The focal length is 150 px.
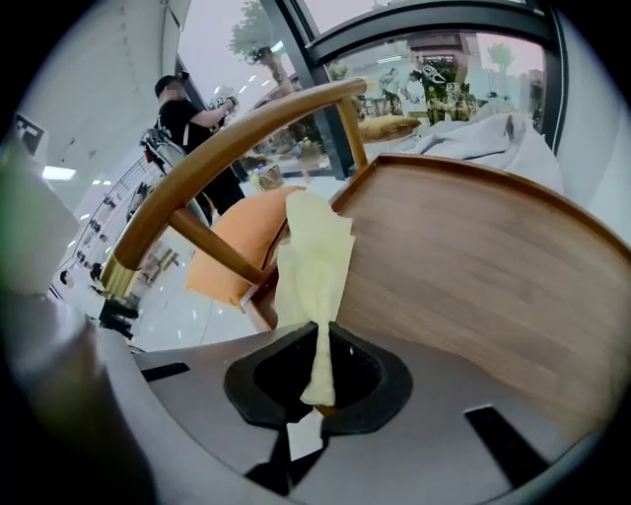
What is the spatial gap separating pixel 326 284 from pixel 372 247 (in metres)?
0.06

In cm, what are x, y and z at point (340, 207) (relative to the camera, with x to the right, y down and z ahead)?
(2.4, -5.7, 19.0)

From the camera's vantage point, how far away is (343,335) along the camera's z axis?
84 millimetres

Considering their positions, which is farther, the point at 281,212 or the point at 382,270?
the point at 281,212

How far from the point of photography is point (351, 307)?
0.380 feet

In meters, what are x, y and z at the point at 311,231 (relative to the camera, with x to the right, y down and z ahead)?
(-0.010, -0.018, 0.135)

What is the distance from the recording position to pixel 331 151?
2.284 feet

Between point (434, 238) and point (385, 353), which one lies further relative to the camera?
point (434, 238)

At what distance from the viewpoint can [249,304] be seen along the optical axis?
139 millimetres

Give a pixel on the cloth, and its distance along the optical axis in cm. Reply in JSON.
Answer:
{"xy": [313, 264], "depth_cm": 12.6}

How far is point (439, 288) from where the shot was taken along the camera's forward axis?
0.310ft

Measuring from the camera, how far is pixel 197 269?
42.3 cm

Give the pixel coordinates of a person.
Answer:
(192,123)

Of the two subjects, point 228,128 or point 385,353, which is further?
point 228,128

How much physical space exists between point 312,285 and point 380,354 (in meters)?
0.07

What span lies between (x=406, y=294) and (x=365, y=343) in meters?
0.05

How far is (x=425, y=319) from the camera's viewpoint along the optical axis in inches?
3.46

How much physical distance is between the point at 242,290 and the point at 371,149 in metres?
1.05

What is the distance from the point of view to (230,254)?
0.13 metres
